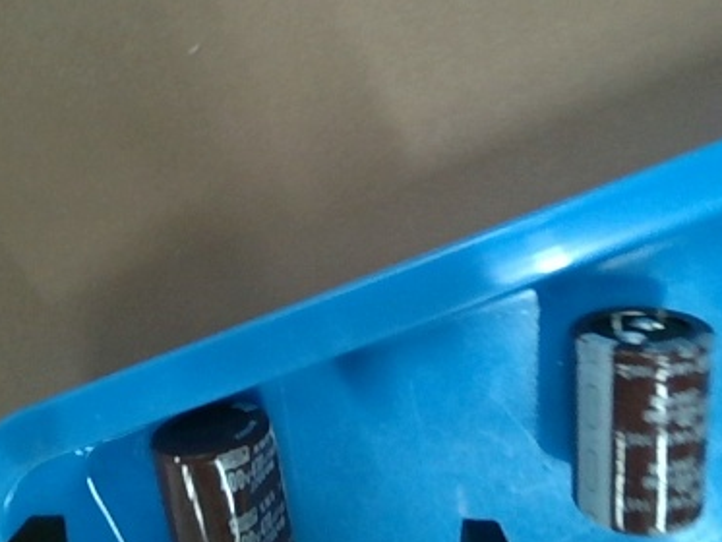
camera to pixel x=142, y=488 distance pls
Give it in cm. 20 centimeters
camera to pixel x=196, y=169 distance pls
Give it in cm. 18 centimeters
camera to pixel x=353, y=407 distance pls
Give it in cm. 20 centimeters
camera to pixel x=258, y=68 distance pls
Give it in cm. 18 centimeters
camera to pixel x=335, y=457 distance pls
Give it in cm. 20 centimeters
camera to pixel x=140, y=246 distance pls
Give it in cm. 19 centimeters
